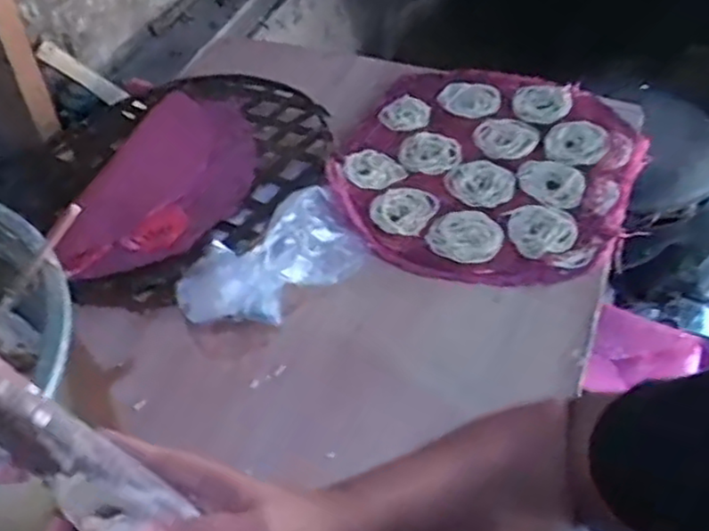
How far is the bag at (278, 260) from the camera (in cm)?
71.6
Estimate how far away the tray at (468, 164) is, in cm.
84.3
